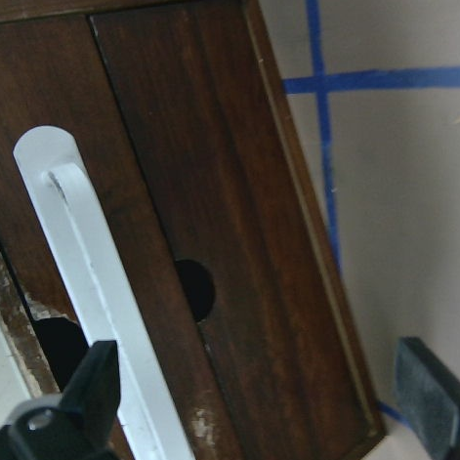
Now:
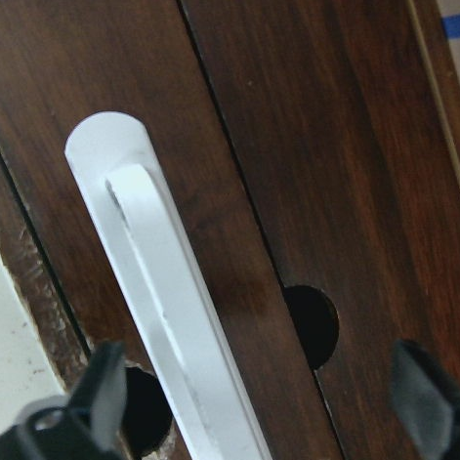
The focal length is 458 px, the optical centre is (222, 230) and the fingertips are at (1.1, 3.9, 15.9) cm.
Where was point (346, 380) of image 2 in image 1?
[222, 330]
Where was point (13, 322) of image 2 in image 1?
out of view
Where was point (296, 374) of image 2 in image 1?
[185, 325]
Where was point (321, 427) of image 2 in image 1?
[204, 365]
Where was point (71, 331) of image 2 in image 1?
[13, 288]
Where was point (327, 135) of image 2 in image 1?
[205, 153]
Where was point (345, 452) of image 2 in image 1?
[221, 385]
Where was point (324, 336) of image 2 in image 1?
[204, 296]
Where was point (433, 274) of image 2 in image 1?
[280, 255]
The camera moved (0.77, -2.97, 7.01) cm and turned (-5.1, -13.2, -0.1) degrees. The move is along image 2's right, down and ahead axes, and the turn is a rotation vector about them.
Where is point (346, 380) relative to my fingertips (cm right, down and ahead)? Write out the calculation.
Match in image 1: (222, 330)
Lens distortion: small
With the camera's turn undone = (222, 330) rotated by (5.1, 13.2, 0.1) degrees = (329, 290)
Parallax in y = 290 − 380 = -90 px
Pixels from centre = 290 − 230 = 60 px
Depth = (focal length × move down − pixels from centre × move ahead) ÷ parallax = (458 × (-2.97) − 60 × 7.01) ÷ (-90) = (-1360.26 − 420.6) ÷ (-90) = -1780.86 ÷ (-90) = 19.8 cm
Right of the camera = (x − centre x) × depth ÷ focal length = (346 − 222) × 19.8 ÷ 458 = 5.4 cm
Down from the camera = (y − centre y) × depth ÷ focal length = (380 − 230) × 19.8 ÷ 458 = 6.5 cm
Offset = (right, down, depth) − fingertips = (5.4, 6.5, 19.8) − (1.1, 3.9, 15.9) = (4.3, 2.6, 3.9) cm
Is that point where the fingertips would close? no
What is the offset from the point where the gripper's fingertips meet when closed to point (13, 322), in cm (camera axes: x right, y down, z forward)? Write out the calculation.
Match in image 1: out of view, so can't triangulate
Depth by eye ≈ 16.7 cm
Right of the camera = (x − centre x) × depth ÷ focal length = (13 − 222) × 16.7 ÷ 458 = -7.6 cm
Down from the camera = (y − centre y) × depth ÷ focal length = (322 − 230) × 16.7 ÷ 458 = 3.4 cm
Offset = (right, down, depth) − fingertips = (-7.6, 3.4, 16.7) − (1.1, 3.9, 15.9) = (-8.7, -0.5, 0.8) cm
Is that point where the fingertips would close? no
